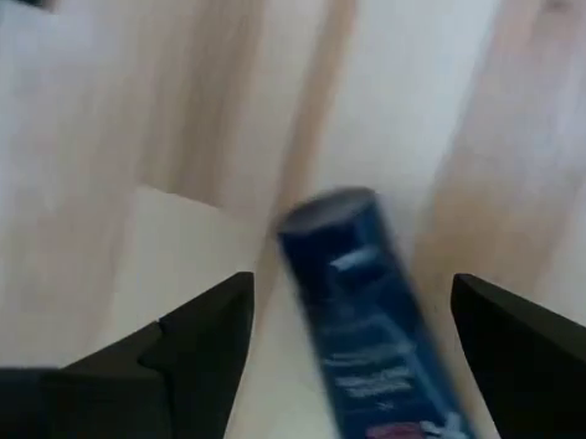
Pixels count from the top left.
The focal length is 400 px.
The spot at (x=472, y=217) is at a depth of 11.1 cm.
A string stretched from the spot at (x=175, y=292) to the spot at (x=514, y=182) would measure 10.8 cm.
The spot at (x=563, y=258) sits 10.9 cm from the camera.
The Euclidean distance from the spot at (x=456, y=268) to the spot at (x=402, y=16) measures 7.2 cm.
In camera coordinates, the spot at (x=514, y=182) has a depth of 10.8 cm.
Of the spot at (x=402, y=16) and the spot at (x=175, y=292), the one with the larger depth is the spot at (x=175, y=292).
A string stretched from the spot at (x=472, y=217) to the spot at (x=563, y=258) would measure 2.8 cm.
